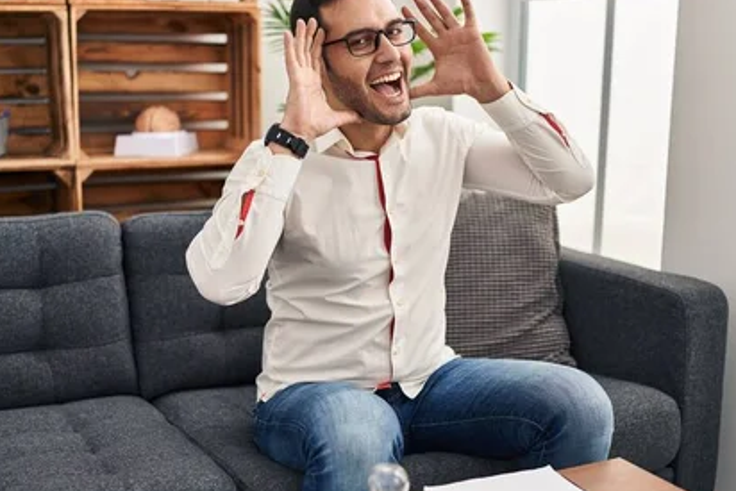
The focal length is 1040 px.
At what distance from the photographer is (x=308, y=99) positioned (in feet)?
5.56

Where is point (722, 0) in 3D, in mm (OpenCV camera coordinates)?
(777, -537, 2319)

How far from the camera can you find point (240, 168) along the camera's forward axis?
1.73m

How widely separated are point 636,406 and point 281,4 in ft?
5.35

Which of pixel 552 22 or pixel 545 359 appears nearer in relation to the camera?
pixel 545 359

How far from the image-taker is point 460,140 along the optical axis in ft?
6.56

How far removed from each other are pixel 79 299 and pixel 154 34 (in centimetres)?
124

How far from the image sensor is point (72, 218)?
2.24 m

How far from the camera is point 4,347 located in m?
2.14

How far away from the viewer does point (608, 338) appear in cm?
233

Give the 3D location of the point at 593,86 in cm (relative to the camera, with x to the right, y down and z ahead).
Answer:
(64, -45, 299)

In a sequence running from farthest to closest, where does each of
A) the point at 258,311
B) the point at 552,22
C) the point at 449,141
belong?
the point at 552,22, the point at 258,311, the point at 449,141

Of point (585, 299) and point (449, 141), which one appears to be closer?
point (449, 141)

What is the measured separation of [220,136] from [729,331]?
1680mm

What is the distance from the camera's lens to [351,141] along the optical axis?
191cm

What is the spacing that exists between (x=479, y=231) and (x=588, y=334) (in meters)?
0.34

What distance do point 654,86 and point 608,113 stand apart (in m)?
0.19

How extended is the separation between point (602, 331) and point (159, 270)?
99 centimetres

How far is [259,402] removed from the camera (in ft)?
6.24

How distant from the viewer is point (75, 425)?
203cm

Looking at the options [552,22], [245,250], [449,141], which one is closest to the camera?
[245,250]

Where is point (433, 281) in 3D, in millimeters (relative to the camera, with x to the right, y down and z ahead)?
(121, 66, 1938)
